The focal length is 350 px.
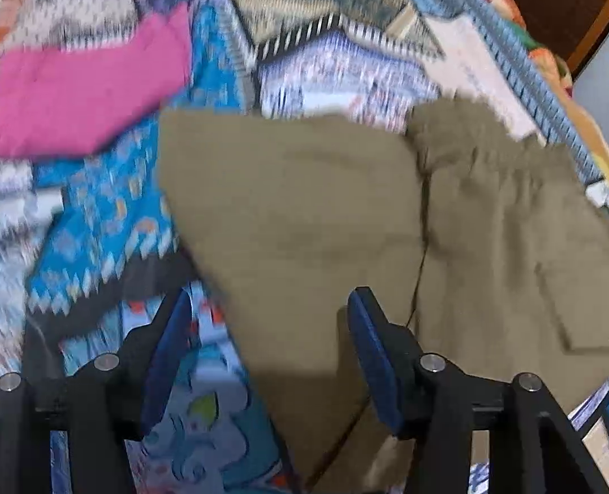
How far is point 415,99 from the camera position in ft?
0.81

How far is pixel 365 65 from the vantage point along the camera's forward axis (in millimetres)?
237

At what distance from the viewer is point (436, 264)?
0.491 ft

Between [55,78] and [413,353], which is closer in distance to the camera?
[413,353]

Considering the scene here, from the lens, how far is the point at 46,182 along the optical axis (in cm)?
24.2

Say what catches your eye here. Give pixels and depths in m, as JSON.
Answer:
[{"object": "patchwork bedspread", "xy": [110, 205], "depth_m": 0.207}, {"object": "olive pants", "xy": [409, 227], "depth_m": 0.162}]

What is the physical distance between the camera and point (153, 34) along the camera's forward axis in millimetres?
281

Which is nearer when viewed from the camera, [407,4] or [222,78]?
[222,78]

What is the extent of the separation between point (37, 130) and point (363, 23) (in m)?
0.33

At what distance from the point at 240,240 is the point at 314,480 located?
105 millimetres

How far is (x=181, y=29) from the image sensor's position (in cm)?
27.8

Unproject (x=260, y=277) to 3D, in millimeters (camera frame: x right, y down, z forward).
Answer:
(-18, 13, 143)

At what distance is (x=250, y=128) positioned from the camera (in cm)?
16.7

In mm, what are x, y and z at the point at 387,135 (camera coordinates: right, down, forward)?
(46, -60, 181)

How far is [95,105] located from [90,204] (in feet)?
0.37

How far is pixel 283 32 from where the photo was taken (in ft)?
0.84

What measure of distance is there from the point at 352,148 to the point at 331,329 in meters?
0.09

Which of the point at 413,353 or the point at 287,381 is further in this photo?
the point at 287,381
